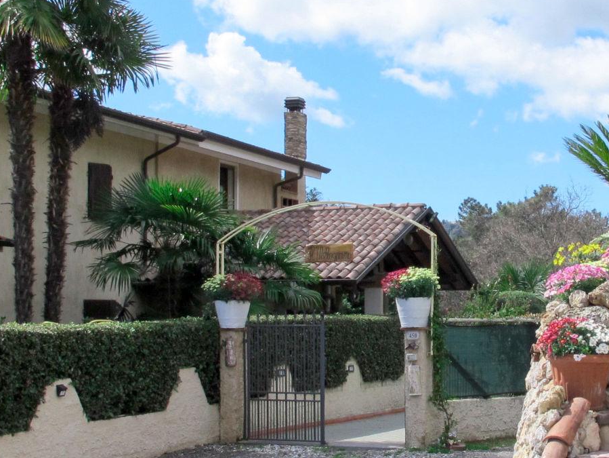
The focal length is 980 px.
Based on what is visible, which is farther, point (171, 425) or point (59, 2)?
point (59, 2)

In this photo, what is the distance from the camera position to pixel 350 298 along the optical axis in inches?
860

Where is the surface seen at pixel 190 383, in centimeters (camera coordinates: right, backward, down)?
(-153, -1380, 214)

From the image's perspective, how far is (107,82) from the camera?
52.6 feet

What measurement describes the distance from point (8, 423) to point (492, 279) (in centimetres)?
2077

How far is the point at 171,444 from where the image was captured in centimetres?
1336

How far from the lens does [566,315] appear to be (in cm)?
777

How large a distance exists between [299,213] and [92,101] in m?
10.1

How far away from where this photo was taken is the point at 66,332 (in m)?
11.8

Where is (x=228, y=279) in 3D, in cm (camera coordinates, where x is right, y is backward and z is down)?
(-106, -1442, 73)

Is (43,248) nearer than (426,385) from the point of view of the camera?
No

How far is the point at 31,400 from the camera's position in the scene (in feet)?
37.0

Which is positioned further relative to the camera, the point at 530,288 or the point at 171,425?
the point at 530,288

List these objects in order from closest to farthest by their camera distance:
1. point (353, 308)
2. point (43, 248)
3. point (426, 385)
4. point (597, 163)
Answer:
point (597, 163) → point (426, 385) → point (43, 248) → point (353, 308)

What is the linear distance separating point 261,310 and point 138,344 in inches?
119

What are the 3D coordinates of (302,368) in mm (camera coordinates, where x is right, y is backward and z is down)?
(-14, -14395, 2035)

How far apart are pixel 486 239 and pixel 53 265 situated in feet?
84.3

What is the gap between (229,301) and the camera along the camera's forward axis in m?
14.3

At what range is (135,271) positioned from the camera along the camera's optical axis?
54.4 ft

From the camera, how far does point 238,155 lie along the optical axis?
2375 centimetres

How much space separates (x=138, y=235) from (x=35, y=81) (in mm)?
5196

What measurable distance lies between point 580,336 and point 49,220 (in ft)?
35.8

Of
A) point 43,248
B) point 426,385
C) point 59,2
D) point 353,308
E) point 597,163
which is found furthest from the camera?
point 353,308
